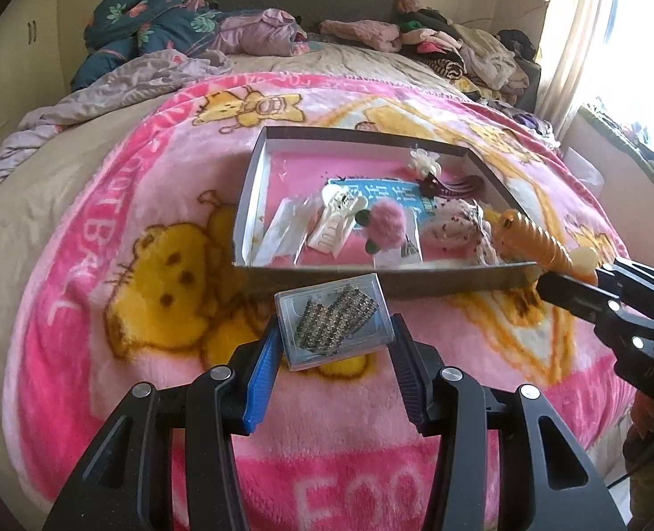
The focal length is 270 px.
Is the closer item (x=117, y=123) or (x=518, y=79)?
(x=117, y=123)

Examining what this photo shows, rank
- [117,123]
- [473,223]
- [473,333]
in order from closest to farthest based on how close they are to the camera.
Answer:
[473,333], [473,223], [117,123]

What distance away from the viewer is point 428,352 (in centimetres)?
9.0

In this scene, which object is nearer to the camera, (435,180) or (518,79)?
(435,180)

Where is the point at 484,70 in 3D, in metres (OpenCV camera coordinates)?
(0.973, -1.207, 1.166)

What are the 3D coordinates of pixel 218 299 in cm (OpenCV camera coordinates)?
(-8.2, 2.6, 19.6)

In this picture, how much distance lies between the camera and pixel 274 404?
161 mm

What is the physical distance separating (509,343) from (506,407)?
18.6 cm

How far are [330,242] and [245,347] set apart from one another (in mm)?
140

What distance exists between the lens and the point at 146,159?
0.974 ft

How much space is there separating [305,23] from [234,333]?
2005 mm

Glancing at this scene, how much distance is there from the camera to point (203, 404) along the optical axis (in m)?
0.063

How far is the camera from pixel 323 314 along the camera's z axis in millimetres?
106

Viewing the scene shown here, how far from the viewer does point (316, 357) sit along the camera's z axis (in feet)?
0.325

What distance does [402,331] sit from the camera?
0.104 meters

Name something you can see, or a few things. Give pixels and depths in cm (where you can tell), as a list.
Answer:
- blanket (112, 372): 14.6 cm
- clear case (332, 323)

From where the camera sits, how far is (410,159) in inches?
13.90

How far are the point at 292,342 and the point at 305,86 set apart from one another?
2.055ft
